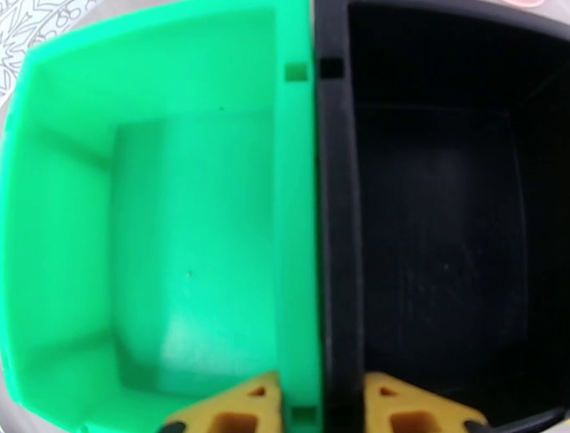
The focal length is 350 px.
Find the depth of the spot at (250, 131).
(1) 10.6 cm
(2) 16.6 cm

(2)

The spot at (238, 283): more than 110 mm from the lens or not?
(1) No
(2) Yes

(2)

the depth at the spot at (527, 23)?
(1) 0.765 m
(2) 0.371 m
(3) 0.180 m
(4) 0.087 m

(4)

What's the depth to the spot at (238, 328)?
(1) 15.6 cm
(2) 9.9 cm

(1)

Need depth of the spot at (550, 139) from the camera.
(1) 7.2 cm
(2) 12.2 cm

(2)

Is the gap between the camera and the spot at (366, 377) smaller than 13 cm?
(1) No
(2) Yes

(2)

